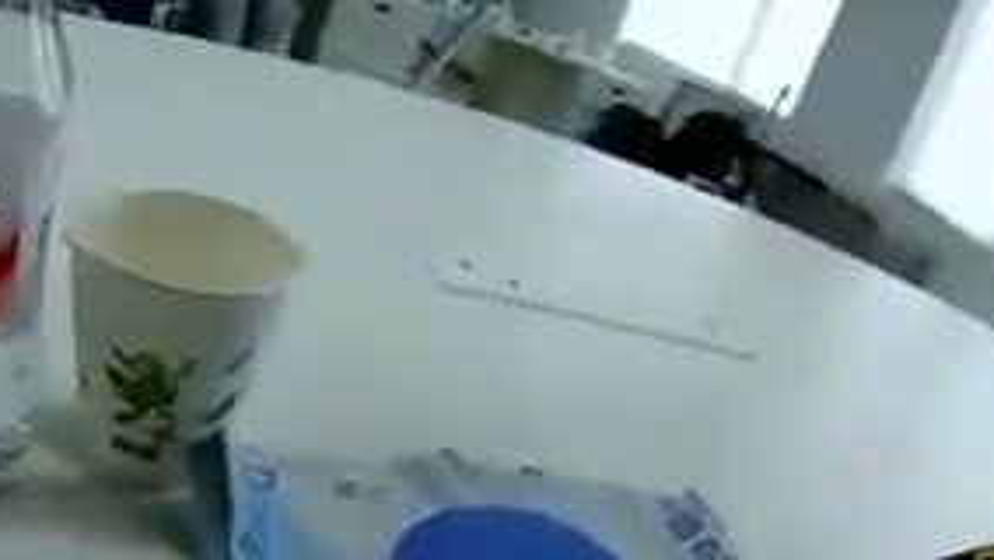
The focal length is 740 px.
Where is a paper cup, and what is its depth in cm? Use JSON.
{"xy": [190, 362], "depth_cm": 20.9}
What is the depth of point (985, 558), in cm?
14.1
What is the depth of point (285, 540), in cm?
22.6
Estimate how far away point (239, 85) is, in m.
0.718
